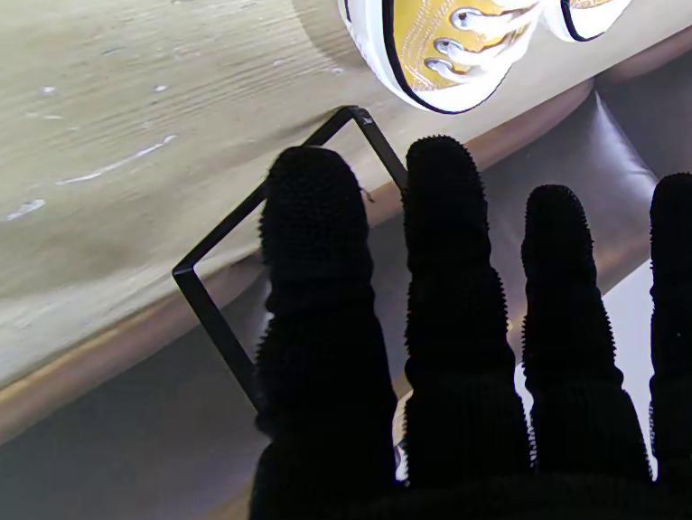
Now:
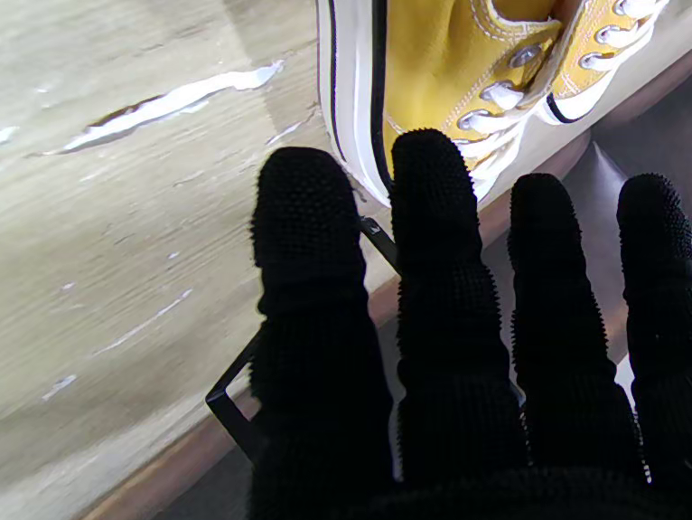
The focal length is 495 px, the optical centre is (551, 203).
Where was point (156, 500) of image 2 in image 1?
[110, 366]
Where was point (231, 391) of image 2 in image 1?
[200, 270]
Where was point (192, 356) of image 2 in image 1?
[165, 218]
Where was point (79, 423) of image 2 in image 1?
[42, 260]
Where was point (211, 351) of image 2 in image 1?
[185, 216]
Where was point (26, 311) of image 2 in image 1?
[2, 106]
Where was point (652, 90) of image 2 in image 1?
[662, 51]
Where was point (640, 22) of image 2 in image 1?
out of view
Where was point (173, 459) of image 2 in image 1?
[131, 329]
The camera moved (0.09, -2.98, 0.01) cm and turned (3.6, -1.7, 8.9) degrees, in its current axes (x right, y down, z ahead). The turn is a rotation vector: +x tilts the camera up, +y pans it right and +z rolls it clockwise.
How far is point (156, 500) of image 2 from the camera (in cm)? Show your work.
Same point in image 1: (110, 366)
Lens distortion: too large to triangulate
Estimated depth ≈ 38.2 cm
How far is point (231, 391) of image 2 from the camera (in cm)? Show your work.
Same point in image 1: (200, 270)
Lens distortion: small
With the camera's turn undone = (200, 270) rotated by (-3.6, 1.7, -8.9) degrees = (234, 353)
Shift in y = 353 - 391 = -38 px
Pixels from centre = 353 - 203 = 150 px
Depth = (focal length * move down - pixels from centre * move ahead) / shift = (495 * (-2.98) - 150 * 0.01) / (-38) = (-1475.1 - 1.5) / (-38) = -1476.6 / (-38) = 38.9 cm
